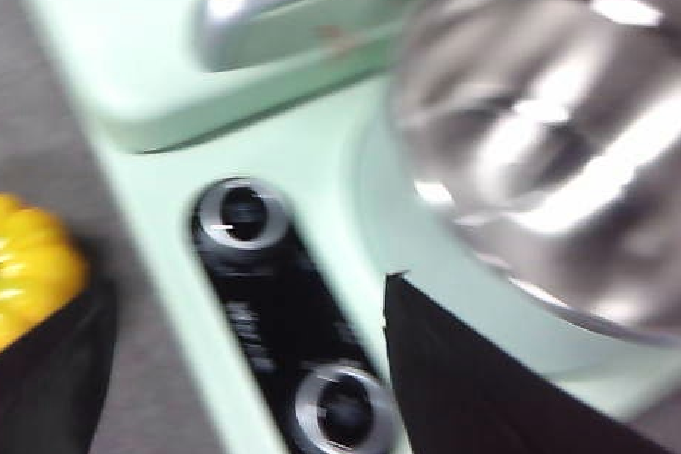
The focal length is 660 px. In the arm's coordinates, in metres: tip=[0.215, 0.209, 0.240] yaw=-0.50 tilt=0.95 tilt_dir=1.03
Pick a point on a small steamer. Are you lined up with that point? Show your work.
Small steamer: at (561, 144)
Where the gripper would land if lowered vertically: (217, 442)
Offset right in the image ≈ 0.145 m
Offset up in the image ≈ 0.117 m
Image right, in the arm's axes = (cos(yaw), sin(yaw)) = (cos(-0.50), sin(-0.50)) = (0.878, -0.479)
Image up, in the arm's axes = (-sin(yaw), cos(yaw)) = (0.479, 0.878)
Move = offset right × image right + offset up × image up = 0.145 × (0.878, -0.479) + 0.117 × (0.479, 0.878) = (0.183, 0.033) m
Goal = tip + move = (0.215, 0.209) + (0.183, 0.033) = (0.398, 0.242) m
Length of the move = √(0.183² + 0.033²) = 0.186 m
Lined up (within 0.02 m)? 0.186 ≥ 0.02, so no
